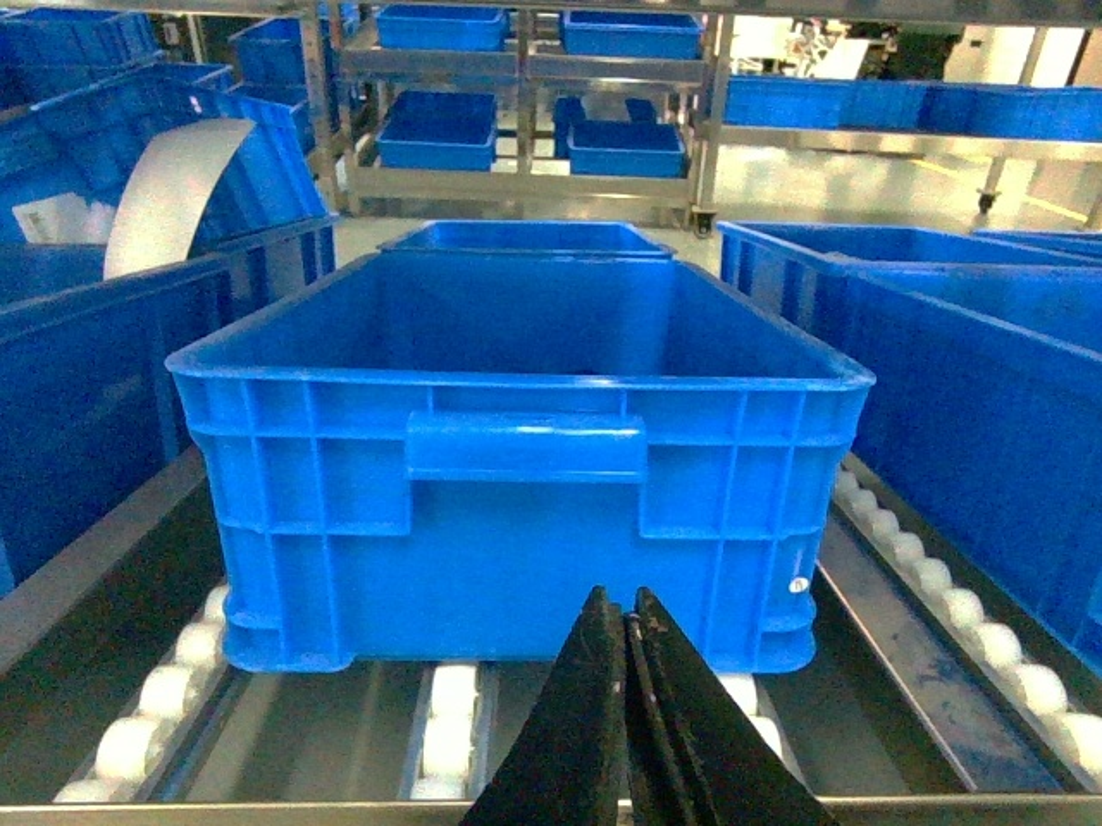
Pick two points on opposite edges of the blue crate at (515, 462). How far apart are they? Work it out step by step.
True size ≈ 29.1 cm
Edges: (207, 462), (837, 462)
Size in the image = 837 - 207 = 630 px
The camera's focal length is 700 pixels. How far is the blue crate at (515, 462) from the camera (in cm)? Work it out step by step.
Depth = focal length × true size / size in the image = 700 × 29.1 / 630 = 32.3 cm
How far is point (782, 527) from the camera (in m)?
0.334
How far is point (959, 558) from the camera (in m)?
0.514
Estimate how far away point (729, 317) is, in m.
0.521
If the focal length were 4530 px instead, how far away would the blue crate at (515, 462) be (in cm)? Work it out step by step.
Depth = focal length × true size / size in the image = 4530 × 29.1 / 630 = 209.2 cm
